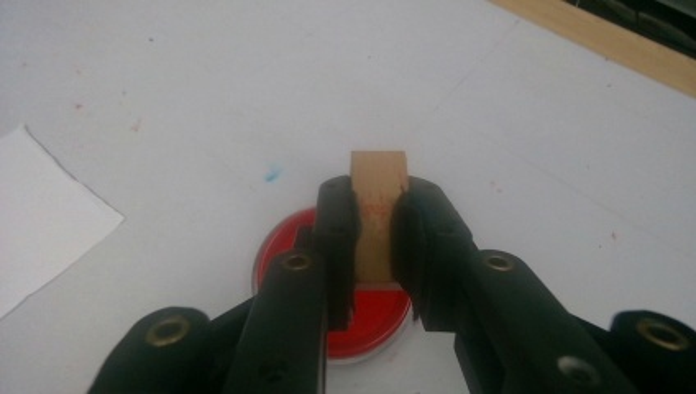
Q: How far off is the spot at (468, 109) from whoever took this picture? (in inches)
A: 10.1 inches
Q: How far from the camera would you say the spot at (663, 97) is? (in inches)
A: 10.9 inches
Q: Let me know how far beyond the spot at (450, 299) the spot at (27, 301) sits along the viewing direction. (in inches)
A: 3.5 inches
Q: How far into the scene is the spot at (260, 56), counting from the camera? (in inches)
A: 10.5 inches
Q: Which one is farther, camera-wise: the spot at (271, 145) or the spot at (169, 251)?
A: the spot at (271, 145)
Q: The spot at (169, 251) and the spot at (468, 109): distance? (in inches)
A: 8.4 inches
